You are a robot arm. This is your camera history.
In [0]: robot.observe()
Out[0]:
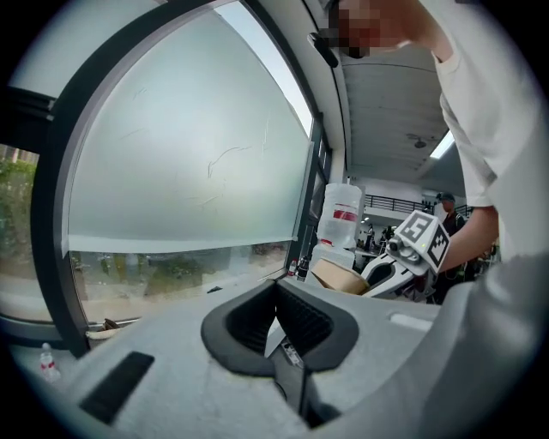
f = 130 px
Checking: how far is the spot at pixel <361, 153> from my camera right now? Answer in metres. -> 2.58m.
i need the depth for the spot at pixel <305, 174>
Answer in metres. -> 1.49m.
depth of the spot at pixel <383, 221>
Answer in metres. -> 5.38m.
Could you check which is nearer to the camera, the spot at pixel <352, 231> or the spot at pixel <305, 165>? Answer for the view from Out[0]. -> The spot at pixel <352, 231>.
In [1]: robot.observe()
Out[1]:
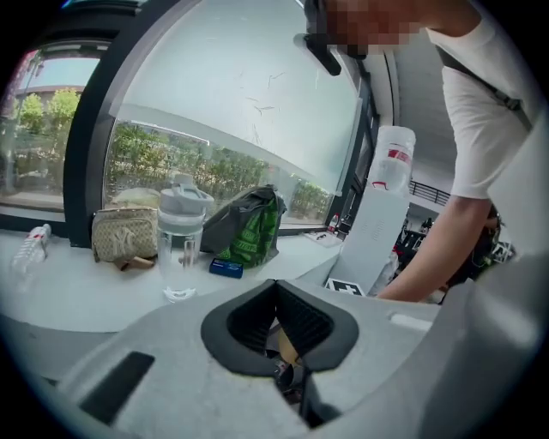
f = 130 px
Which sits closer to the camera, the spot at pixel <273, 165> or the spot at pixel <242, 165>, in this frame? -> The spot at pixel <242, 165>.
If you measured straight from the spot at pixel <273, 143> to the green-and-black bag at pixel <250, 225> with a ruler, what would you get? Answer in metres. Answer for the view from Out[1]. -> 0.46m.
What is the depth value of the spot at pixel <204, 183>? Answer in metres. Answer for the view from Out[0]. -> 0.53m.
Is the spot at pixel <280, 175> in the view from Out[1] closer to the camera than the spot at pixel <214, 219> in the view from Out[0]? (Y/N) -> N.
